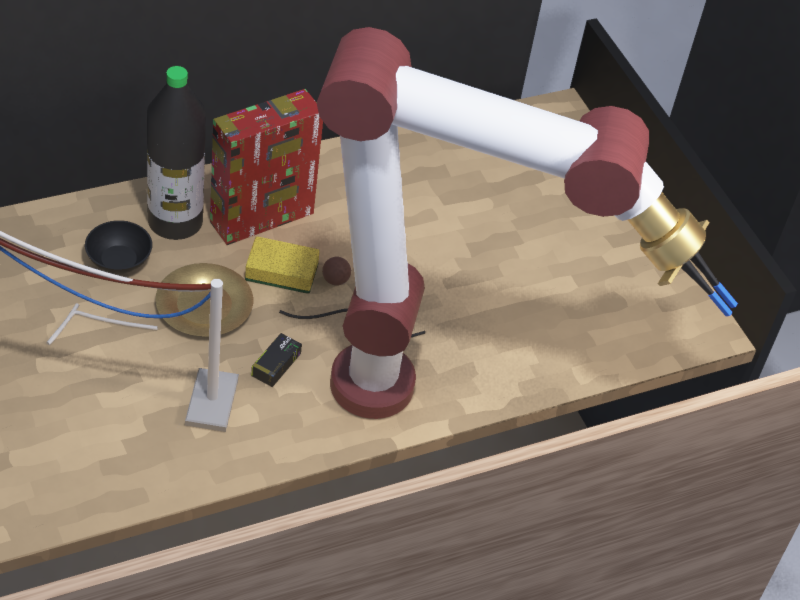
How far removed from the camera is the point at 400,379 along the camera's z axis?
2.439 meters

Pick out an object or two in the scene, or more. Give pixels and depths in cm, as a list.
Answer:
- bottle (176, 159): 248.9 cm
- ball (336, 271): 256.1 cm

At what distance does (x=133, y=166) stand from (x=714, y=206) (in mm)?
1034

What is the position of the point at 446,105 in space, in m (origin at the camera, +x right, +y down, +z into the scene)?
(0.057, -0.239, 2.023)

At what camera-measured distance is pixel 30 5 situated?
259.6 centimetres

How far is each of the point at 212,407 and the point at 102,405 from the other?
159 millimetres

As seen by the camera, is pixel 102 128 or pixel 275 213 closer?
pixel 275 213

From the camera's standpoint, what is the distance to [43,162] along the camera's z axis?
2.855 meters

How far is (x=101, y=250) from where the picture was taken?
2.581 m

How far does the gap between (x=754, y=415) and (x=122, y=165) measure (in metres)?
1.243

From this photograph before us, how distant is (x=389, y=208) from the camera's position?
7.061 ft

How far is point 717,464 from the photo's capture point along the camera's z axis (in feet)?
7.751

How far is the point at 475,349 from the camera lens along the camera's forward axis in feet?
8.331

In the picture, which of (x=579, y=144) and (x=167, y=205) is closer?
(x=579, y=144)

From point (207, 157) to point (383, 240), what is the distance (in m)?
0.901

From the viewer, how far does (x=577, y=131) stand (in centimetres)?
206.3

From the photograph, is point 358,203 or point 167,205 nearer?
point 358,203

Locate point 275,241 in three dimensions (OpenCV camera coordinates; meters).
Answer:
(-0.196, -0.092, 2.594)
